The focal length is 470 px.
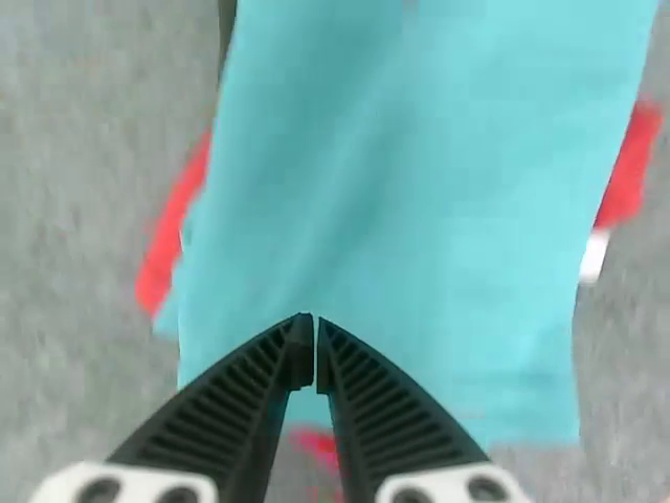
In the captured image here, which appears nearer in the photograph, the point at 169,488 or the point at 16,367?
the point at 169,488

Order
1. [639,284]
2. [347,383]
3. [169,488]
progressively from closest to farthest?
[169,488] → [347,383] → [639,284]

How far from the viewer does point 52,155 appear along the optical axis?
0.25 m

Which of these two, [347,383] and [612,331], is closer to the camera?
[347,383]

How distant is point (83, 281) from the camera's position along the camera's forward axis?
0.816 feet

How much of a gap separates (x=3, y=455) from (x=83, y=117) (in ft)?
0.62

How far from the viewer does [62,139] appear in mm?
246

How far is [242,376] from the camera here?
103 millimetres

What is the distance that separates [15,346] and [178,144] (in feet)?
0.46

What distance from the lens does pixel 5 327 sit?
0.825ft

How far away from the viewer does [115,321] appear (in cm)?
24.9

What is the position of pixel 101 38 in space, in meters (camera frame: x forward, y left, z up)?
(0.242, 0.125, 0.109)

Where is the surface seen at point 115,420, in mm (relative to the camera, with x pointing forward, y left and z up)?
(252, 122, -89)

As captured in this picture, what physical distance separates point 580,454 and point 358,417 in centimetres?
20.3

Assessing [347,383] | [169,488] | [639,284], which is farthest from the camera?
[639,284]

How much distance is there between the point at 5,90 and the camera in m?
0.25

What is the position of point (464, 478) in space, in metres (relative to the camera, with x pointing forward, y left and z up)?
(0.076, -0.019, -0.036)

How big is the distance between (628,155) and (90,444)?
288mm

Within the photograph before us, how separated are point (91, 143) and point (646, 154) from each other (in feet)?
0.83

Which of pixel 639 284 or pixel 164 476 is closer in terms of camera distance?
pixel 164 476

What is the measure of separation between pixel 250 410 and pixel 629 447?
0.23 m

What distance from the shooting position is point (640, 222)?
237mm

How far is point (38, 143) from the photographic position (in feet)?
0.81
